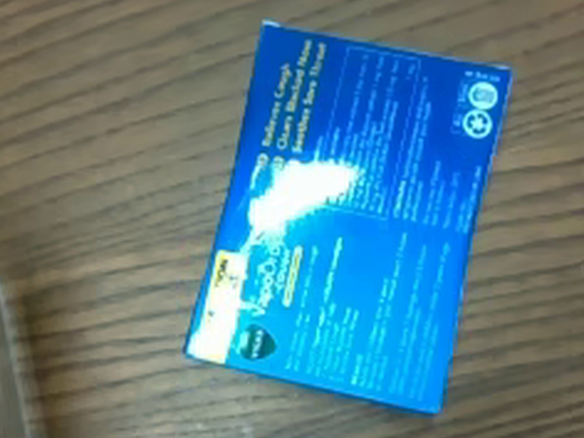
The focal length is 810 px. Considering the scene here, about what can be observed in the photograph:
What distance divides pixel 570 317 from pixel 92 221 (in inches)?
6.70

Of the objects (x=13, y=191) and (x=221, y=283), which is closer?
(x=221, y=283)

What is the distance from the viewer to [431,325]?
246mm

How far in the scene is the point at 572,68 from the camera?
11.39 inches

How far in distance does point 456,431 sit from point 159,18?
0.183 m

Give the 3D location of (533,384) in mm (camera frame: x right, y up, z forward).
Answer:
(81, -56, 271)

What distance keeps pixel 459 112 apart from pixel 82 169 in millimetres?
135

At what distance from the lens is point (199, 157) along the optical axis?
292 mm

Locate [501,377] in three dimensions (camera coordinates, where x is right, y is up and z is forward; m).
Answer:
(0.070, -0.054, 0.272)

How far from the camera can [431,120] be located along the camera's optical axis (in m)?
0.259

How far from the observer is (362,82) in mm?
263

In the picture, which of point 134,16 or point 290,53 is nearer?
point 290,53

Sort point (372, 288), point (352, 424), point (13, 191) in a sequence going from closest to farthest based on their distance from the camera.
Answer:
point (372, 288) < point (352, 424) < point (13, 191)

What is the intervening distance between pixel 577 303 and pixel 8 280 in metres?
0.201

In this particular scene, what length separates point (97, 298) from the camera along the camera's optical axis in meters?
0.285

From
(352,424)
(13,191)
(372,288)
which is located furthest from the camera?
(13,191)

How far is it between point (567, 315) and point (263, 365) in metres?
0.106

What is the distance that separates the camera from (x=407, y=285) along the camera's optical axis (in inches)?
9.80

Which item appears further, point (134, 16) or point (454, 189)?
point (134, 16)

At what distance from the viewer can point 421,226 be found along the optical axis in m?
0.252

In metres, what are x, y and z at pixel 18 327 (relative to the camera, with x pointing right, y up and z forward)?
(-0.099, -0.039, 0.284)

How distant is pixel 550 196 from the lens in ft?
0.924

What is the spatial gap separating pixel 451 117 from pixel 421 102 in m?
0.010
